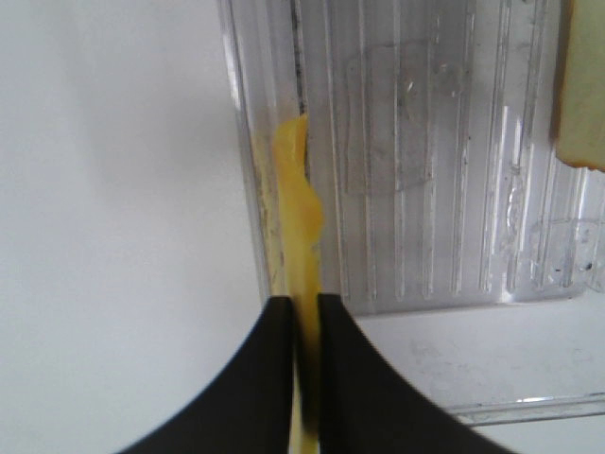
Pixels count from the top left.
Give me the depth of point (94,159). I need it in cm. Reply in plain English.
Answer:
Point (94,159) sits about 16.2 centimeters away.
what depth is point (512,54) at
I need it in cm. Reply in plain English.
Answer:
About 15.3 centimeters from the camera.
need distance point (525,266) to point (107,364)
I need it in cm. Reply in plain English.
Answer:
They're about 17.4 centimeters apart.
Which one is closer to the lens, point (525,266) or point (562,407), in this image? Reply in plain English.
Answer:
Point (525,266) is in front.
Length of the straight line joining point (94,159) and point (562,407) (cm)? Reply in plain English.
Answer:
approx 22.4 centimeters
